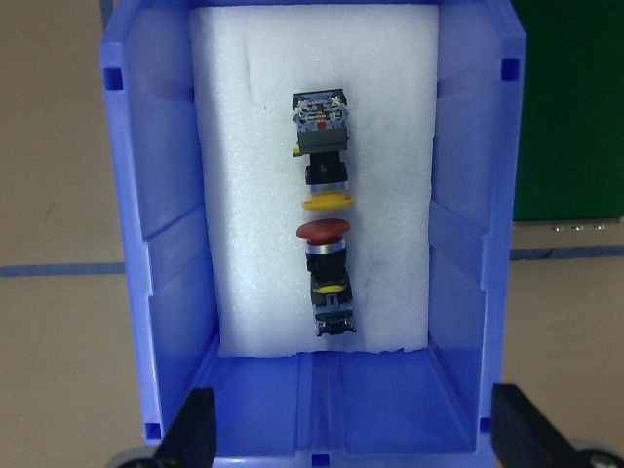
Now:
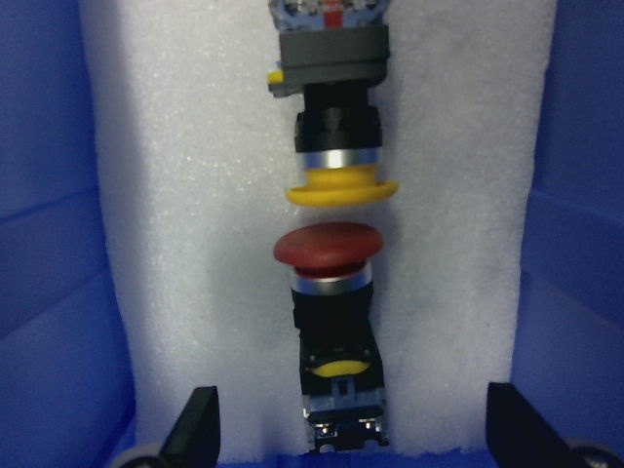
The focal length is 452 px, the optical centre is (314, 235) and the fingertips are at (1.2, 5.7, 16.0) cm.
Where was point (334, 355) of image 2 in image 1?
[327, 283]
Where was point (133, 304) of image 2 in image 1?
[221, 265]
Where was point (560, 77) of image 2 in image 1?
[440, 141]
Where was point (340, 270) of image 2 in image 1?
[329, 240]
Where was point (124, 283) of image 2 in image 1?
[216, 252]
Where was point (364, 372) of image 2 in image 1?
[342, 291]
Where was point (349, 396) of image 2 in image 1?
[335, 305]
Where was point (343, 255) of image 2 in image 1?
[331, 233]
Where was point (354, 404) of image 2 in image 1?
[338, 309]
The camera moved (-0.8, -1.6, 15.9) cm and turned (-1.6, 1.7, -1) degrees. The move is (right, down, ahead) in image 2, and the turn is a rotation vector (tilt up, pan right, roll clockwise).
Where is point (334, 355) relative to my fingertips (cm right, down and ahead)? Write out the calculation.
In image 1: (327, 283)
Lens distortion: small
With the camera's turn undone = (327, 283) rotated by (1.6, -1.7, 1) degrees = (313, 270)
Parallax in y = 270 - 355 = -85 px
Pixels from centre = 270 - 235 = 35 px
Depth = (focal length · move down - pixels from centre · move ahead) / parallax = (452 · (-1.6) - 35 · 15.9) / (-85) = (-723.2 - 556.5) / (-85) = -1279.7 / (-85) = 15.1 cm
Right of the camera = (x - centre x) · depth / focal length = (334 - 314) · 15.1 / 452 = 0.7 cm
Down from the camera = (y - centre y) · depth / focal length = (355 - 235) · 15.1 / 452 = 4.0 cm
From the fingertips = (right, down, depth) - fingertips = (0.7, 4.0, 15.1) - (1.2, 5.7, 16.0) = (-0.5, -1.7, -0.9) cm
Would the fingertips close on that exact spot? no
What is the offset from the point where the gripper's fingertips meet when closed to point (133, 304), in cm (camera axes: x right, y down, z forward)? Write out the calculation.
In image 1: (221, 265)
Lens distortion: small
With the camera's turn undone = (221, 265) rotated by (1.6, -1.7, 1) degrees = (207, 251)
Parallax in x = 207 - 133 = 74 px
Pixels from centre = 207 - 314 = -107 px
Depth = (focal length · move right - pixels from centre · move ahead) / parallax = (452 · (-0.8) - (-107) · 15.9) / 74 = (-361.6 - (-1701.3)) / 74 = 1339.7 / 74 = 18.1 cm
Right of the camera = (x - centre x) · depth / focal length = (133 - 314) · 18.1 / 452 = -7.2 cm
Down from the camera = (y - centre y) · depth / focal length = (304 - 235) · 18.1 / 452 = 2.8 cm
From the fingertips = (right, down, depth) - fingertips = (-7.2, 2.8, 18.1) - (1.2, 5.7, 16.0) = (-8.4, -2.9, 2.1) cm
Would the fingertips close on that exact spot? no
